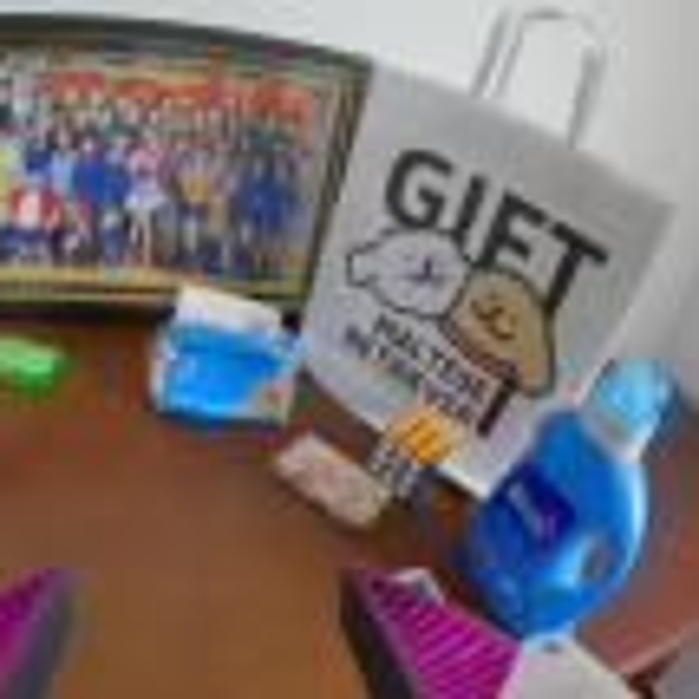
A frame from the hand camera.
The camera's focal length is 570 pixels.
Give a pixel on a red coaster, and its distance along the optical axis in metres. can't see any red coaster
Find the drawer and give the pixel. not visible
Distance between pixel (238, 552) and the blue bottle at (571, 499) please approx. 0.269 m
